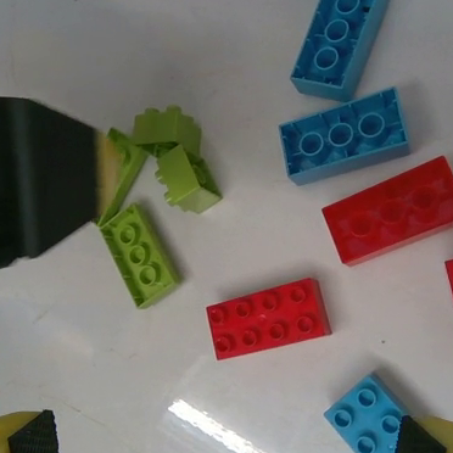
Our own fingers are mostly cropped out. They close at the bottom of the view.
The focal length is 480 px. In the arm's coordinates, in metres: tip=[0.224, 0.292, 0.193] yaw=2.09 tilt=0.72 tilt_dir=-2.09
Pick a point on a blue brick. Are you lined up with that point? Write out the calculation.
Blue brick: at (369, 421)
Going straight down, the gripper lands at: (362, 370)
Error right in the image: about 0.005 m
Error up in the image: about -0.023 m
Image right, in the arm's axes = (cos(yaw), sin(yaw)) = (cos(2.09), sin(2.09)) = (-0.496, 0.868)
Image up, in the arm's axes = (-sin(yaw), cos(yaw)) = (-0.868, -0.496)
Move = error right * image right + error up * image up = 0.005 * (-0.496, 0.868) + (-0.023) * (-0.868, -0.496) = (0.017, 0.016) m
Target = tip + move = (0.224, 0.292) + (0.017, 0.016) = (0.241, 0.308) m
Length of the move = sqrt(0.017^2 + 0.016^2) = 0.023 m
Lined up (within 0.02 m)? 0.023 >= 0.02, so no
